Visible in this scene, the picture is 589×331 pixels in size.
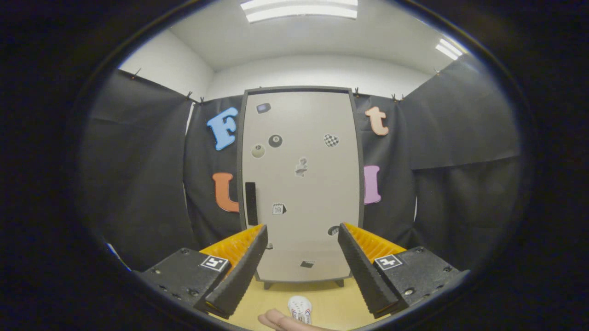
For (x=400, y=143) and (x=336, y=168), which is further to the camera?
(x=400, y=143)

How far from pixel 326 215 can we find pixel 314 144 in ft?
0.753

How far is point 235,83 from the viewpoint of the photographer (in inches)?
59.29

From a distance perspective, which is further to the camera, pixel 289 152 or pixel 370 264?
pixel 289 152

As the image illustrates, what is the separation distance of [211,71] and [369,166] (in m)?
2.632

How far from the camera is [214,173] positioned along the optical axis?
0.964 meters

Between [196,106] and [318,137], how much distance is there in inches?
51.90

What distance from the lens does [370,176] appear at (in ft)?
2.788

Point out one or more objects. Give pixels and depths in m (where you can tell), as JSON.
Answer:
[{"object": "white shoe", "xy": [300, 309]}, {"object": "floor", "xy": [329, 299]}, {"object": "cabinet", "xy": [301, 184], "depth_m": 0.398}]

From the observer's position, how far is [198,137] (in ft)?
3.247

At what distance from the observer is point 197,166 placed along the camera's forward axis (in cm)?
95.9

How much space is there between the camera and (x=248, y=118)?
0.401m

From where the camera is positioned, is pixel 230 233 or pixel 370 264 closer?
pixel 370 264

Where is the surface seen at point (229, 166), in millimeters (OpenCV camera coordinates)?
(-475, -39, 961)

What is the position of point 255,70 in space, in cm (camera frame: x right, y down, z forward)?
(-57.3, -153.5, 149.1)

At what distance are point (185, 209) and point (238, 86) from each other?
1.684 m

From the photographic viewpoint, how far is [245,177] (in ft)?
1.304

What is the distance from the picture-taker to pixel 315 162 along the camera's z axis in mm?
397
